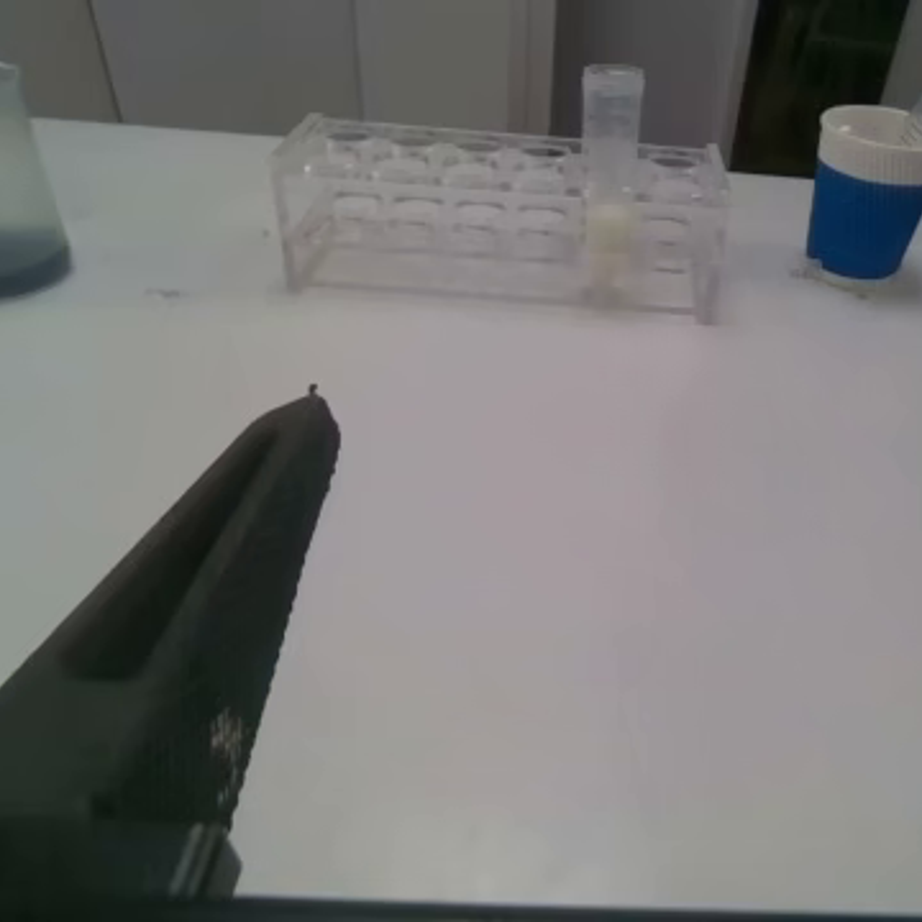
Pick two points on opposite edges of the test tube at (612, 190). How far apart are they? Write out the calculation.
Physical size ≈ 11.8 cm
Endpoints: (611, 295), (614, 65)
Size in pixels = sqrt((614 - 611)^2 + (295 - 65)^2) = 230 px
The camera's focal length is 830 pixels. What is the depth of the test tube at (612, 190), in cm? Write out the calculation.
Depth = focal length * physical size / size in pixels = 830 * 11.8 / 230 = 42.6 cm
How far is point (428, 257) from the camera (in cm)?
48.6
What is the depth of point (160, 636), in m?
0.082
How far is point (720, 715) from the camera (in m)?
0.265
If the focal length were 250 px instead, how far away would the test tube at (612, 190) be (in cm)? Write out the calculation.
Depth = focal length * physical size / size in pixels = 250 * 11.8 / 230 = 12.8 cm
